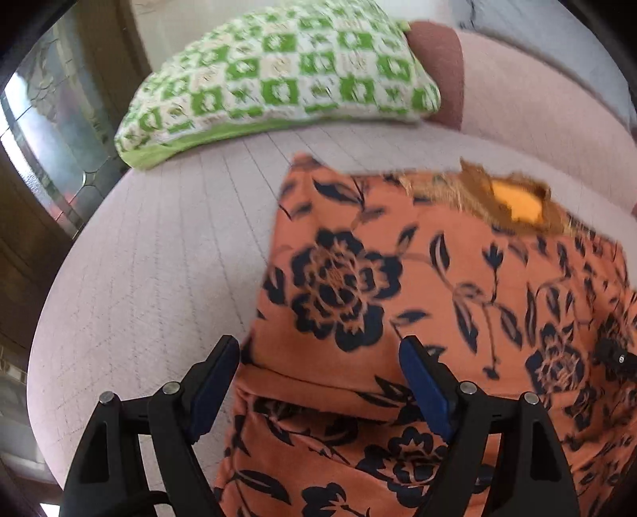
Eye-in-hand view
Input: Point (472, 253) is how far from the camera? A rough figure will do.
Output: 154 millimeters or so.
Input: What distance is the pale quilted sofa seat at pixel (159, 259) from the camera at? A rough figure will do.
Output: Somewhere near 214 millimeters.
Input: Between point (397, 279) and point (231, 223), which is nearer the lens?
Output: Point (397, 279) is closer to the camera.
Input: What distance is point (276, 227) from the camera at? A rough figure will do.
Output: About 165 millimeters from the camera.
